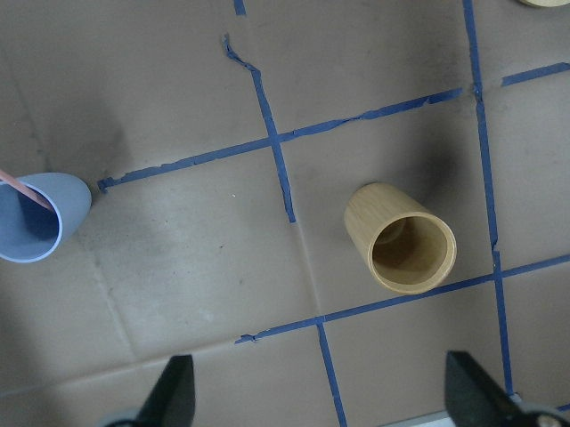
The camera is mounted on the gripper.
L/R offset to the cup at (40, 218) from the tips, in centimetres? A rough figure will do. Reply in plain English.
It comes to 28 cm to the left.
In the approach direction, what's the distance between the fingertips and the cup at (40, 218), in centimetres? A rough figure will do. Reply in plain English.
29 cm along the approach axis.
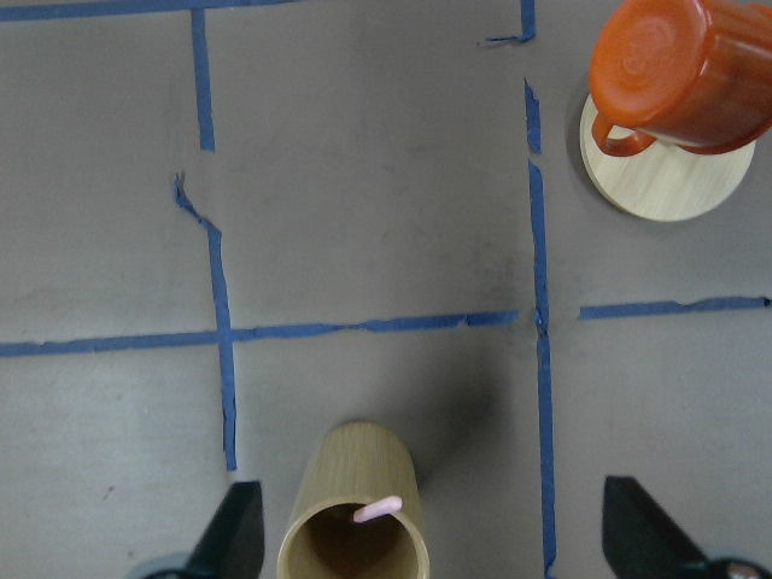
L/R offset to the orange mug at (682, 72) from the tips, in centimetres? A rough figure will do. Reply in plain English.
It comes to 12 cm to the right.
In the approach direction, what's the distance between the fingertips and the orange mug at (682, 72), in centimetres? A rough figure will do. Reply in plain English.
10 cm along the approach axis.
